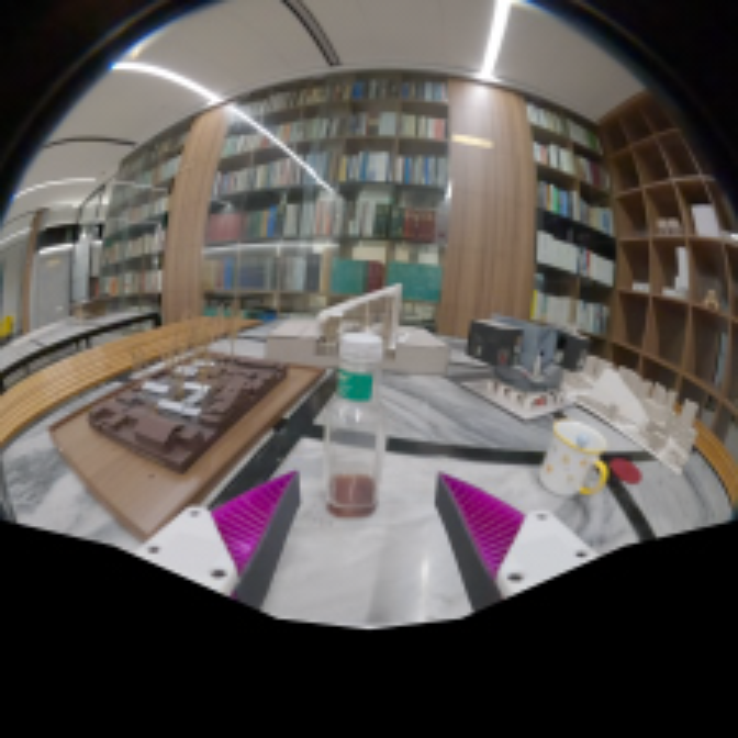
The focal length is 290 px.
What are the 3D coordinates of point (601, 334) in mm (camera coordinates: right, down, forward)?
(2156, -313, 2005)

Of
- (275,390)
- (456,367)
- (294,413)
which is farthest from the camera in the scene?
(456,367)

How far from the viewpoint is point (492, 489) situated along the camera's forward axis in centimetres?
36.1

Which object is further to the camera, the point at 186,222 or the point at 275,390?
the point at 186,222

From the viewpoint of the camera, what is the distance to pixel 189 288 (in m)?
2.49

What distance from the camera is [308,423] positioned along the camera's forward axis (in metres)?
0.52

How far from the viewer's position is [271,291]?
7.770 feet

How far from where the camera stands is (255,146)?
1.97 meters

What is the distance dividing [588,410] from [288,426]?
2.569ft

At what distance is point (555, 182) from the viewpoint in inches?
72.30

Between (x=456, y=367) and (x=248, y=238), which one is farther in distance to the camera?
(x=248, y=238)

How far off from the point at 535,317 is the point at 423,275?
1.00 m

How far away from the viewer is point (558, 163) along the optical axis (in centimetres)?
159.2

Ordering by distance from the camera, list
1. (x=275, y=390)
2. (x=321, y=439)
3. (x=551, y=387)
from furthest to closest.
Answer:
(x=551, y=387) → (x=275, y=390) → (x=321, y=439)

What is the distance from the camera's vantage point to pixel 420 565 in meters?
0.24

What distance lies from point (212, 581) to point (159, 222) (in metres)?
3.73

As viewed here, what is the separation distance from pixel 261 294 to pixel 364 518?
2.46m

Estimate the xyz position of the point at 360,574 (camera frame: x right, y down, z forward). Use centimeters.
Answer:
(-0.8, 20.2, 22.7)

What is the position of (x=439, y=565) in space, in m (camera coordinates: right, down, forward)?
(0.073, 0.204, 0.240)

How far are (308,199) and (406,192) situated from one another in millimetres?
826

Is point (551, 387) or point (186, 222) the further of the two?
point (186, 222)

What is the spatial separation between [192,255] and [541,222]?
3.37 m

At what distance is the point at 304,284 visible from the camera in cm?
231.4
